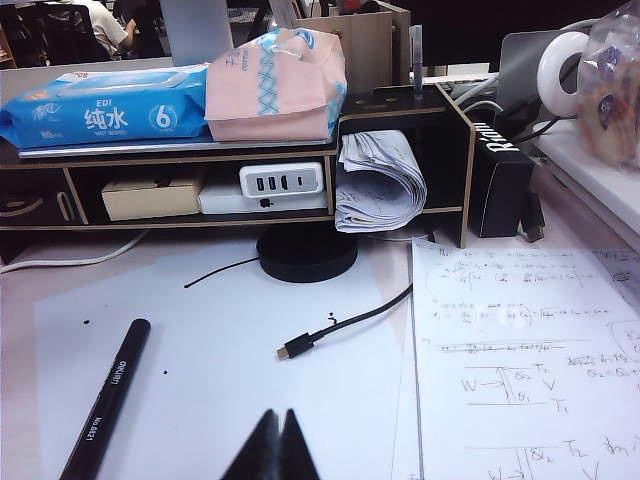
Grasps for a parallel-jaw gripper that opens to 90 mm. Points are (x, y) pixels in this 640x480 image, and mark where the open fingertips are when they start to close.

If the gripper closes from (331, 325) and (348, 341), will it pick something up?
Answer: Yes

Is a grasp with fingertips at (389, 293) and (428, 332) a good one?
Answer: No

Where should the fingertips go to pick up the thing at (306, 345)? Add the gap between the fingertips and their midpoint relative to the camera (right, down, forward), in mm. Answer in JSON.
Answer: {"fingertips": [[338, 320], [357, 339]], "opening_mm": 27, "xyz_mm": [17, 69, 345]}

